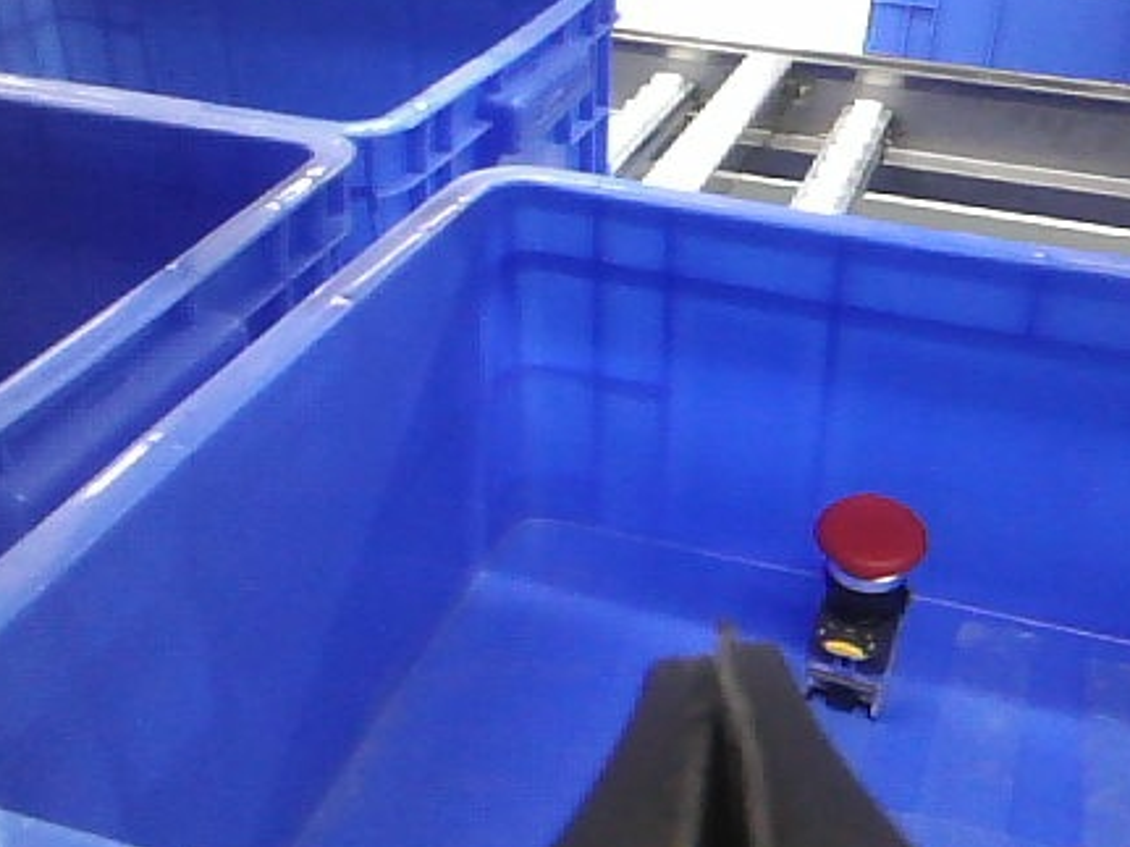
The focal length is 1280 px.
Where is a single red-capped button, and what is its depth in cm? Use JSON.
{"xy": [869, 541], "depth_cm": 41.8}
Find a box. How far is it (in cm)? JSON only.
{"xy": [258, 583], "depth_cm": 34.4}
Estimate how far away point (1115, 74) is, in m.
1.083
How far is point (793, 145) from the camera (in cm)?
114.0
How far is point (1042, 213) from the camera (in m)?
1.099
